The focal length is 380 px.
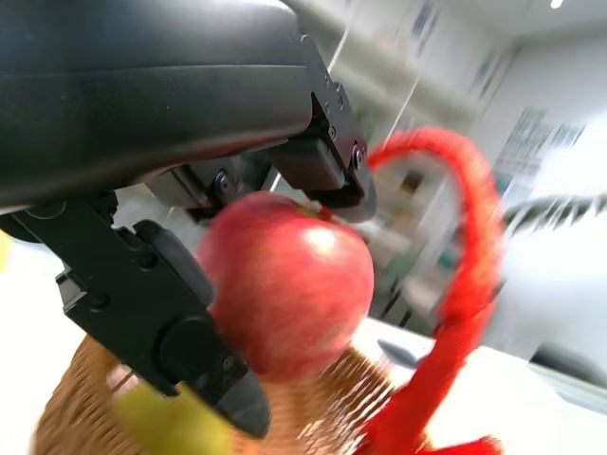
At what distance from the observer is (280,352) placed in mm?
119

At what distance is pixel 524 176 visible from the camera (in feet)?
10.394

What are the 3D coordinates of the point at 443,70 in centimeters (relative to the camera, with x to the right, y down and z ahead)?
(136.5, -159.3, 378.7)

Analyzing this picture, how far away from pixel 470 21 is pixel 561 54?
91.5 centimetres

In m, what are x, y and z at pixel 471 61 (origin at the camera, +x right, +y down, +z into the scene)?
(1.655, -1.691, 3.784)

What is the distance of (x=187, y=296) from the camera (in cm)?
9.0

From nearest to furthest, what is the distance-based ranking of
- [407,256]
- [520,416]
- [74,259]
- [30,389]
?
1. [74,259]
2. [30,389]
3. [520,416]
4. [407,256]

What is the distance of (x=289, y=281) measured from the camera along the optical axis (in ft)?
0.387

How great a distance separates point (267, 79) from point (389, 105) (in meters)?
4.194

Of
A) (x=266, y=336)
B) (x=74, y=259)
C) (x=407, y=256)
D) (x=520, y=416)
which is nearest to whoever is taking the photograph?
(x=74, y=259)

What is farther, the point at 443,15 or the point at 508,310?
the point at 443,15

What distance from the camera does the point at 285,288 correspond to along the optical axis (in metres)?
0.118

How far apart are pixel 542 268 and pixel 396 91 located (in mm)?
2254

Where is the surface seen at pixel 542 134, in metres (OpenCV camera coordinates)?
(1.977, -0.789, 3.144)

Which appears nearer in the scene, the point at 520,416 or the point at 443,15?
the point at 520,416

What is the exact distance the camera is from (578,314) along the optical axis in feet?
7.909

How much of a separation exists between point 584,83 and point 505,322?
2.003 metres

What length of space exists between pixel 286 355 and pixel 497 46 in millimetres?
4526

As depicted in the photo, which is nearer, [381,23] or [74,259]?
[74,259]

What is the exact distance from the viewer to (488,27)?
146.31 inches

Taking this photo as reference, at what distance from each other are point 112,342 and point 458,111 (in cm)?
444.0

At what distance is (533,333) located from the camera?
262.3cm

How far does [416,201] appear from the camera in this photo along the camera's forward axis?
408.0 centimetres
